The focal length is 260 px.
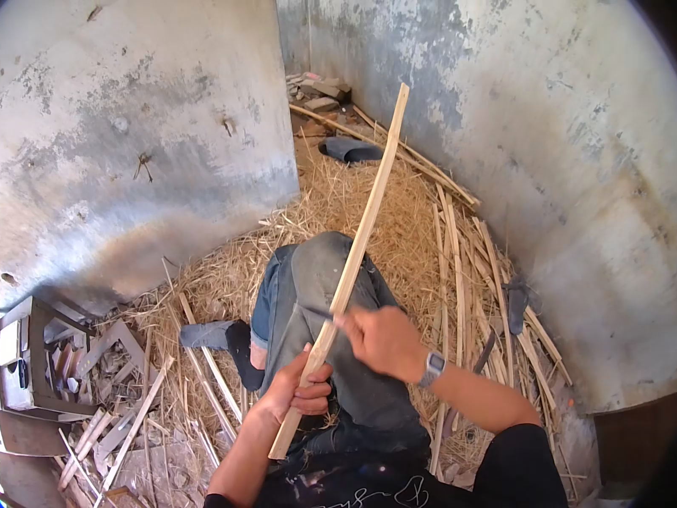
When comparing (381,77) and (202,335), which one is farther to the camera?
(381,77)

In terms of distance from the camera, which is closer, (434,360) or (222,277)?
(434,360)

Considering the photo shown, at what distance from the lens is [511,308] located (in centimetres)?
83.4

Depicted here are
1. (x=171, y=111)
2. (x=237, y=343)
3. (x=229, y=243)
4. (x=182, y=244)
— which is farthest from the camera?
(x=229, y=243)

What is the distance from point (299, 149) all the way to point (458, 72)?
0.89 metres

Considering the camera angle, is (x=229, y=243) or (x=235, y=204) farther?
(x=229, y=243)

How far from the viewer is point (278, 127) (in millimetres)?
682

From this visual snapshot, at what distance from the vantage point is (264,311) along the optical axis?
1.874 ft

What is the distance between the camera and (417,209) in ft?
3.29

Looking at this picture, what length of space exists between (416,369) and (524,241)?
84.9 centimetres

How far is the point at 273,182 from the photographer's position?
85.2 centimetres

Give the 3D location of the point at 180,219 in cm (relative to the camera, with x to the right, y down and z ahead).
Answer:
(-52.6, -11.6, 75.6)

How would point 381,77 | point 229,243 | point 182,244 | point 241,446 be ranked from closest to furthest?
point 241,446 → point 182,244 → point 229,243 → point 381,77

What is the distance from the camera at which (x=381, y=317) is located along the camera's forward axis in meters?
0.35

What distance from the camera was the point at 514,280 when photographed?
2.828 feet

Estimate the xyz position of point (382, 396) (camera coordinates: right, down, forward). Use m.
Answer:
(0.077, 0.234, 0.383)

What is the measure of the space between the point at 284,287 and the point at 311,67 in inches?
77.17

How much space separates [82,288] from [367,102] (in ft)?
5.78

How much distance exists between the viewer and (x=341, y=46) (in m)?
1.30

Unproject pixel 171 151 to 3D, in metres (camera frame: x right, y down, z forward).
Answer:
(-0.431, -0.272, 0.543)

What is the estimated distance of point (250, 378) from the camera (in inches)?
27.51

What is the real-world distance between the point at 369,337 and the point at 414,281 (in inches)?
23.80

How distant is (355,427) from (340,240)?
340 mm
